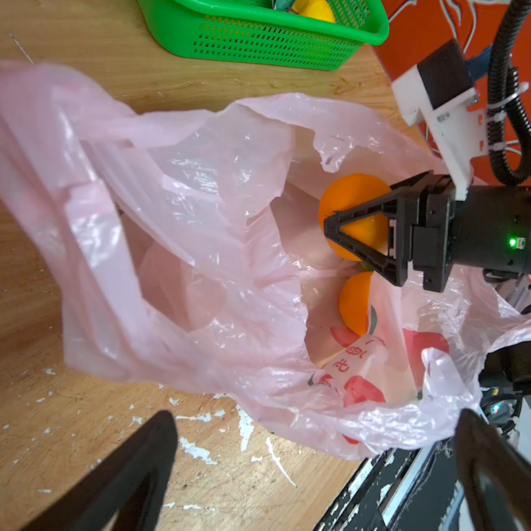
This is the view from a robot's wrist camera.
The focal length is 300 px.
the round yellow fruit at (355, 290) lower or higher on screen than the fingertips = higher
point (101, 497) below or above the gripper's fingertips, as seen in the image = below
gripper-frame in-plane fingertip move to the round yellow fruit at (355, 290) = 0.053 metres right / 0.100 metres down
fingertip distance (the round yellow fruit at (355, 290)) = 0.258 metres
